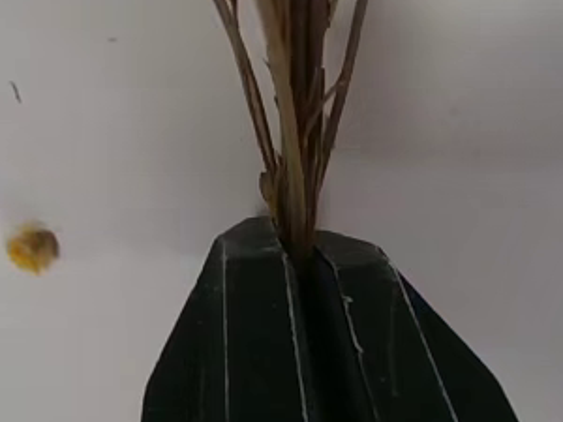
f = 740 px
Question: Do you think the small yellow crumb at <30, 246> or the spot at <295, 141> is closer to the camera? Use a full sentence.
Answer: Out of the small yellow crumb at <30, 246> and the spot at <295, 141>, closest to the camera is the spot at <295, 141>.

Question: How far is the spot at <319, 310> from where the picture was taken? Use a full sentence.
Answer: The camera is separated from the spot at <319, 310> by 80 mm.

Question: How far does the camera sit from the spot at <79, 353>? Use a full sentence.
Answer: The estimated depth of the spot at <79, 353> from the camera is 117 mm.

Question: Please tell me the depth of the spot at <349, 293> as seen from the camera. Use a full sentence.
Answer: Measured from the camera, the spot at <349, 293> is 77 mm away.

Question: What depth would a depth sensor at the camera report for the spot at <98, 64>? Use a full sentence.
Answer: Relative to the camera, the spot at <98, 64> sits at a depth of 104 mm.

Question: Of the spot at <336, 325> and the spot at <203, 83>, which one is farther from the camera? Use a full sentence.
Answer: Of the spot at <203, 83> and the spot at <336, 325>, the one farther from the camera is the spot at <203, 83>.

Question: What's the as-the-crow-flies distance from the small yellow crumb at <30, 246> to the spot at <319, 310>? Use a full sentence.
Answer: In the real scene, the small yellow crumb at <30, 246> and the spot at <319, 310> are separated by 55 mm, point to point.

